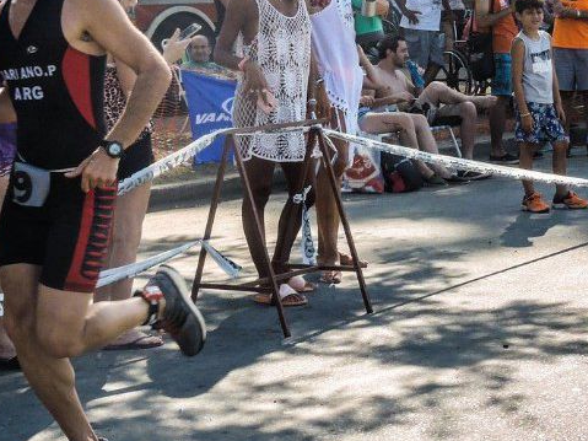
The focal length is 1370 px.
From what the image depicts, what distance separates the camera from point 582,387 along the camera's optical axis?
587cm

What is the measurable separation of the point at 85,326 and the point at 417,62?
45.4ft

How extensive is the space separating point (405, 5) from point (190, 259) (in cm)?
948

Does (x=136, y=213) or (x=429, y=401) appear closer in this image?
(x=429, y=401)

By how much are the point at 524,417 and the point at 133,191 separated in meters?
2.36

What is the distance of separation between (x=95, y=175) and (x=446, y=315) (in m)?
3.33

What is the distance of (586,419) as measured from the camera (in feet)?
17.8

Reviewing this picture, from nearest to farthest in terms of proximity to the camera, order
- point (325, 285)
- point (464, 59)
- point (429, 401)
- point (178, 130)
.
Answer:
point (429, 401)
point (325, 285)
point (178, 130)
point (464, 59)

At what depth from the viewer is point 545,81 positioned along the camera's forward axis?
10669mm

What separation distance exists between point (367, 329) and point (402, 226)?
3.24 m

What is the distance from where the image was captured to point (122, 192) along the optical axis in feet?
22.0

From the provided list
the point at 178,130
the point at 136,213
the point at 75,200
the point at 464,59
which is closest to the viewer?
the point at 75,200

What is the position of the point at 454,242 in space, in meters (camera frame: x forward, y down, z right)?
(9.51, 0.15, 1.11)

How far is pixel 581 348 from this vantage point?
257 inches

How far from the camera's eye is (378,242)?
963 cm

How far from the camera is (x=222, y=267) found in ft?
23.0

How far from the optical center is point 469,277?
837 cm

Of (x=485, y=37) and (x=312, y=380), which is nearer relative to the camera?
(x=312, y=380)

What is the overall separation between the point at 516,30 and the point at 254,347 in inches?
343

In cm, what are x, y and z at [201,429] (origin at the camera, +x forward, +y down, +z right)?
(544, 83, -37)

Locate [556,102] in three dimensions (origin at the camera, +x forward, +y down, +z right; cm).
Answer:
(1080, -92, 205)

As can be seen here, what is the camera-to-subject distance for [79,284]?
454 centimetres

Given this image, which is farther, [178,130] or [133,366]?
[178,130]
